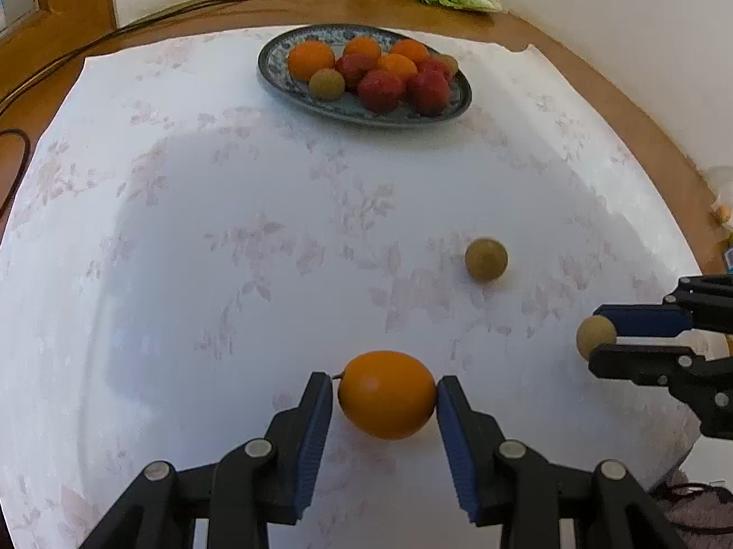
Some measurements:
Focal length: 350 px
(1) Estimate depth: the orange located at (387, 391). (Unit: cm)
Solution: 10.9 centimeters.
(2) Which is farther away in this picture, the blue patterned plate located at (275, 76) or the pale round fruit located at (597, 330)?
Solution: The blue patterned plate.
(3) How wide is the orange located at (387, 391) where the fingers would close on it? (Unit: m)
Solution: 0.033 meters.
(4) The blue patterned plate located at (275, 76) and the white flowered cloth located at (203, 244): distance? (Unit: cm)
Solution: 14.8 centimeters.
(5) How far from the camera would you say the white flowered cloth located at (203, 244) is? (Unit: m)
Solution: 0.157 meters.
